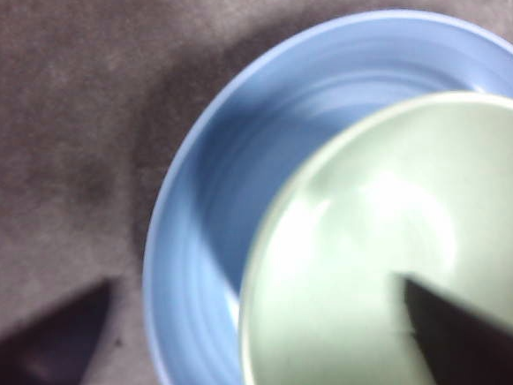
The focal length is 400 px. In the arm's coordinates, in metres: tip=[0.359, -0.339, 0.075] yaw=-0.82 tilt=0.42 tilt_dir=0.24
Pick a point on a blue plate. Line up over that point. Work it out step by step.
Blue plate: pixel (359, 64)
Where the gripper would land: (256, 279)
Gap right in the image ≈ 0.047 m
Gap up in the image ≈ 0.079 m
Image right, in the arm's axes = (cos(yaw), sin(yaw)) = (cos(-0.82), sin(-0.82)) = (0.682, -0.731)
Image up, in the arm's axes = (-sin(yaw), cos(yaw)) = (0.731, 0.682)
Move = gap right × image right + gap up × image up = 0.047 × (0.682, -0.731) + 0.079 × (0.731, 0.682) = (0.090, 0.020) m
Target = tip + move = (0.359, -0.339) + (0.090, 0.020) = (0.449, -0.319) m
Length of the move = √(0.090² + 0.020²) = 0.092 m
Lined up before moving (within 0.02 m)? 0.092 ≥ 0.02, so no
